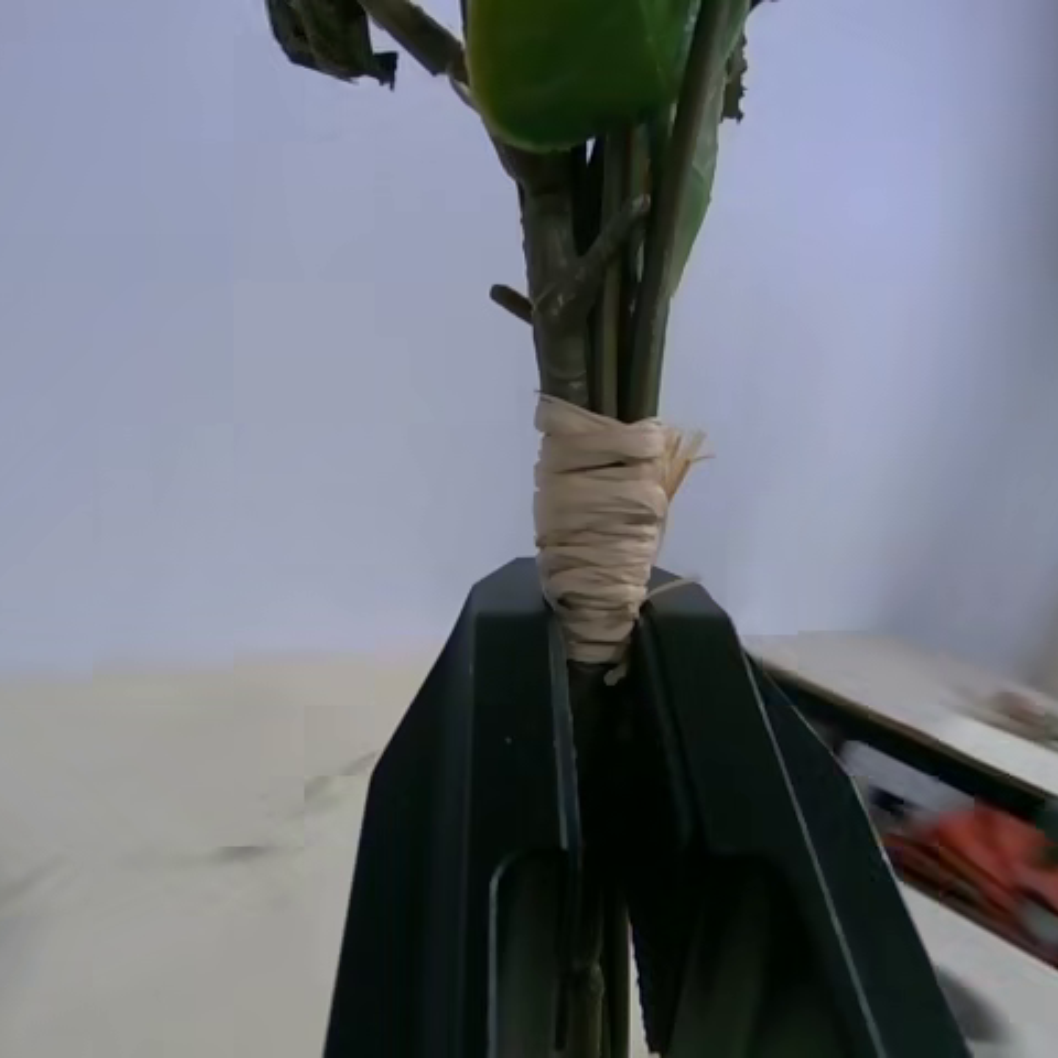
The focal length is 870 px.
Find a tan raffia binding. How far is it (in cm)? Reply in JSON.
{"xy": [605, 519], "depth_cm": 7.6}
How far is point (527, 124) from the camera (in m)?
0.070
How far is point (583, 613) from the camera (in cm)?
7.8
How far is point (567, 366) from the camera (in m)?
0.076
